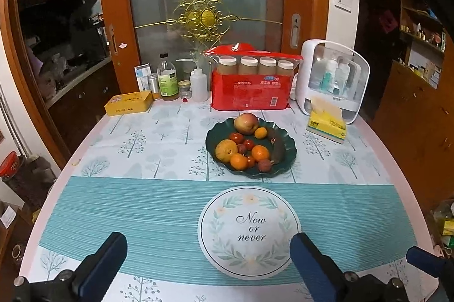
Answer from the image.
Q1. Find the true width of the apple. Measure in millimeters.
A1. Best guess: 62 mm.

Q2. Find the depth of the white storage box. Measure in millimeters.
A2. That's 539 mm.

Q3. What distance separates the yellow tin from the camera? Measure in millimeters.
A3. Roughly 666 mm.

